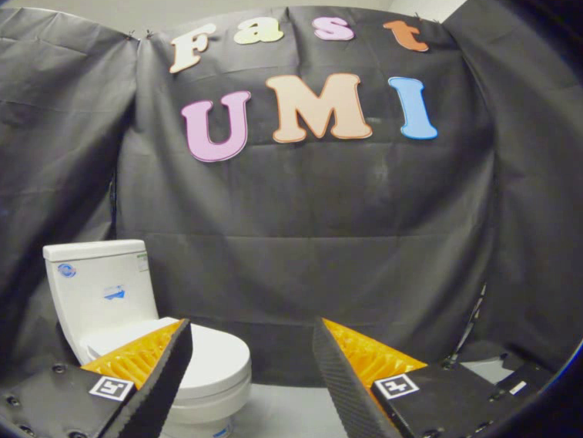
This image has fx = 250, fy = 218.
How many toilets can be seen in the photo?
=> One
Is it the case that the tall white rectangular tank @ (98, 286) is closer to the camera than the black cloth wall @ (299, 232)?
=> Yes.
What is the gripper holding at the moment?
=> Nothing, it is empty
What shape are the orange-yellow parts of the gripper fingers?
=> They are roughly triangular wedges.
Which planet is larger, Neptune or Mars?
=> Neptune
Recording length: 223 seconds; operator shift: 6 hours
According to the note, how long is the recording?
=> The recording is 223 seconds long.
